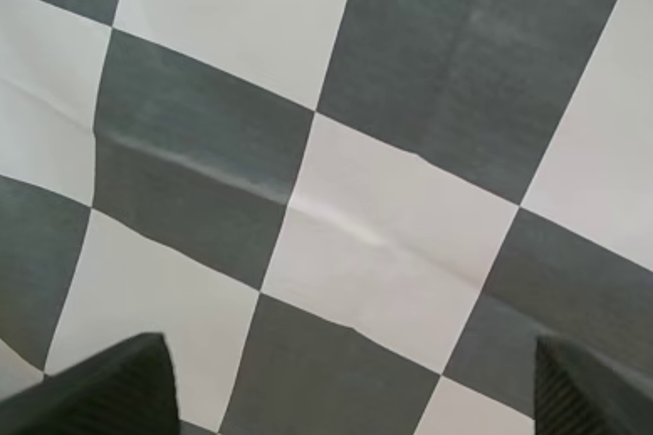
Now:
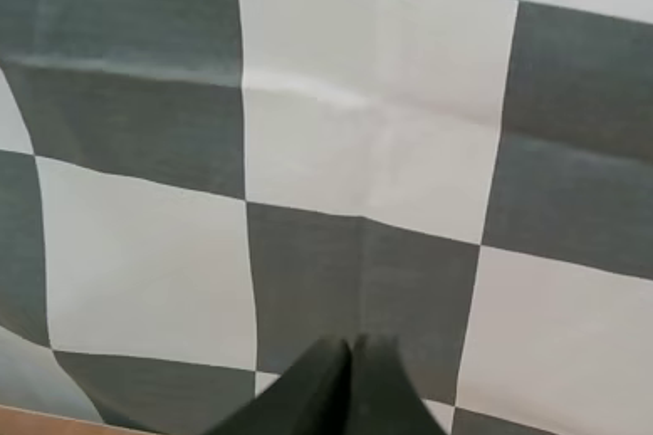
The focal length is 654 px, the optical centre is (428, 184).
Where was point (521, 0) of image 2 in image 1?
[520, 207]
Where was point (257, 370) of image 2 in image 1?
[219, 433]
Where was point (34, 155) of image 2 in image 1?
[91, 208]
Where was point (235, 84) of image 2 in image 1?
[283, 202]
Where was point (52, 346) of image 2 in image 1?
[45, 370]
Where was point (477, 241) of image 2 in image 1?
[439, 371]
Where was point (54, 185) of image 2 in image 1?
[99, 236]
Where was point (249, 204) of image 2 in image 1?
[262, 294]
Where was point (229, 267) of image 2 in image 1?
[226, 340]
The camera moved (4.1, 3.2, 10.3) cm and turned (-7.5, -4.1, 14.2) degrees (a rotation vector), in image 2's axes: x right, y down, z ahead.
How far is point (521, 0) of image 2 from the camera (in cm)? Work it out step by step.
In image 1: (520, 207)
Lens distortion: small
Without the rotation = (520, 207) rotated by (7.5, 4.1, -14.2) degrees = (561, 92)
Disparity in y = 92 - 0 = 92 px
Pixels from centre = 92 - 184 = -92 px
Depth = (focal length * move down - pixels from centre * move ahead) / disparity = (654 * 3.2 - (-92) * 10.3) / 92 = (2092.8 - (-947.6)) / 92 = 3040.4 / 92 = 33.0 cm
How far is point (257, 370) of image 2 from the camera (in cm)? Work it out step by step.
In image 1: (219, 433)
Lens distortion: small
Without the rotation = (219, 433) rotated by (7.5, 4.1, -14.2) degrees = (330, 372)
Disparity in x = 330 - 257 = 73 px
Pixels from centre = 330 - 428 = -98 px
Depth = (focal length * move right - pixels from centre * move ahead) / disparity = (654 * 4.1 - (-98) * 10.3) / 73 = (2681.4 - (-1009.4)) / 73 = 3690.8 / 73 = 50.6 cm
